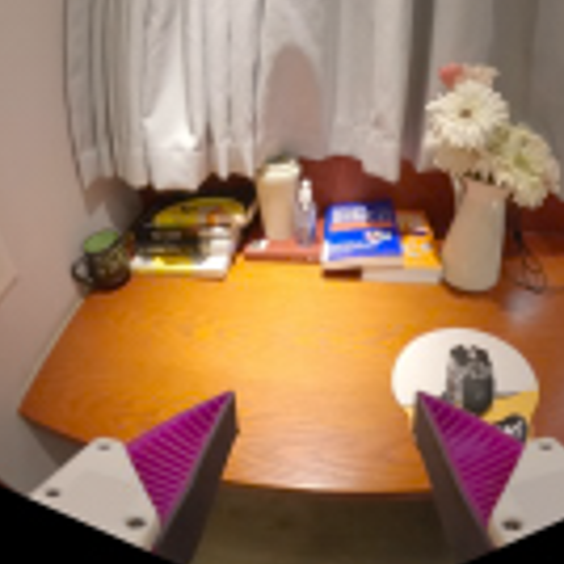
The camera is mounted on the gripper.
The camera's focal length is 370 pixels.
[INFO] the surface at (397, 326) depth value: 58.0 cm.
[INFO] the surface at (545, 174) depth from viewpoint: 42.3 cm.
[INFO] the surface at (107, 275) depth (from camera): 67.4 cm.
